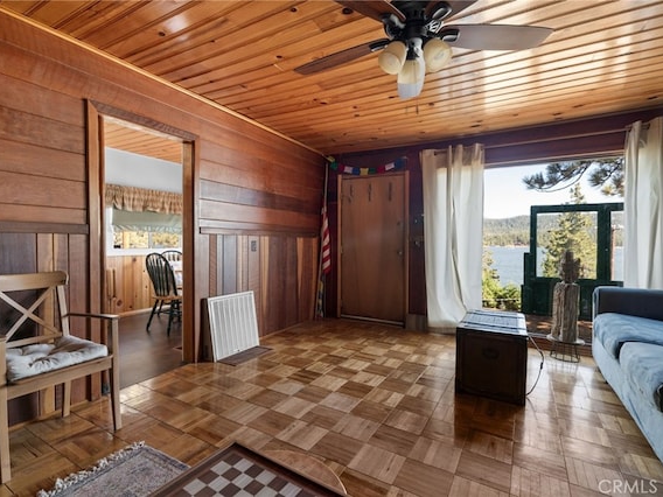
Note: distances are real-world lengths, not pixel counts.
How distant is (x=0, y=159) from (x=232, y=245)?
1.82 meters

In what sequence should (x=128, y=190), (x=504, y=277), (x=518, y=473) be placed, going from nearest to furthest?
(x=518, y=473) < (x=504, y=277) < (x=128, y=190)

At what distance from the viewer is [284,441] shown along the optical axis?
181 cm

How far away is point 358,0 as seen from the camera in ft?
4.29

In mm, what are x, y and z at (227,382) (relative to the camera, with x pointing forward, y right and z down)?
(2544, -807, 1027)

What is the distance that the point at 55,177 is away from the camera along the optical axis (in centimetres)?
201

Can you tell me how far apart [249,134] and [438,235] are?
2.42 m

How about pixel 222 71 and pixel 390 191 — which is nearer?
pixel 222 71

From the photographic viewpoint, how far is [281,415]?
207 centimetres

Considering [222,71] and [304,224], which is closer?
[222,71]

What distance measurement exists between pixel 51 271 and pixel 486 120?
388cm

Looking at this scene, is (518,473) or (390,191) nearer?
(518,473)

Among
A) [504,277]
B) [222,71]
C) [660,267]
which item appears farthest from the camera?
[504,277]

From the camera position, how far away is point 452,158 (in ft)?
12.9

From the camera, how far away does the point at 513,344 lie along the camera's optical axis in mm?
2267

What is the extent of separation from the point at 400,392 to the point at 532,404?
87 cm

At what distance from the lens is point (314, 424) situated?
1.99 m

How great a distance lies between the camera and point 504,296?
4.10 meters

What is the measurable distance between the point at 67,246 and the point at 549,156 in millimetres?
4373

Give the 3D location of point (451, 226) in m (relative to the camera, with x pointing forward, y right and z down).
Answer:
(3.94, 1.39, -0.25)

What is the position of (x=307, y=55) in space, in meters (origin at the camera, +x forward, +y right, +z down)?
(2.19, -0.16, -1.27)

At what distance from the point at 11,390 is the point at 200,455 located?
3.03 ft

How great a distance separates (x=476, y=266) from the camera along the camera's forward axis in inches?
152
